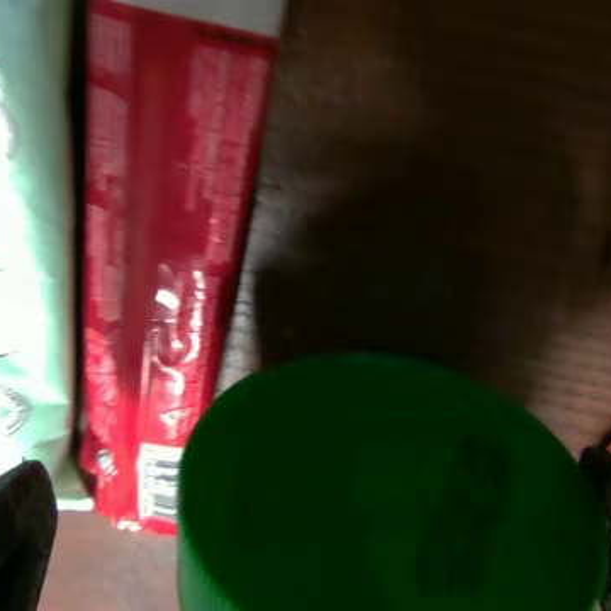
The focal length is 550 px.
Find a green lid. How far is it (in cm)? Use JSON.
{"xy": [384, 489], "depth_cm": 8.3}
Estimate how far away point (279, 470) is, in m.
0.084
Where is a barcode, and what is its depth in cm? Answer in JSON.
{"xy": [158, 457], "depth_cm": 12.1}
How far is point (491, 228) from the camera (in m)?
0.104
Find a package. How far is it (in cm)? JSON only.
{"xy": [180, 51], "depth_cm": 8.2}
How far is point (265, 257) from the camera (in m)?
0.109
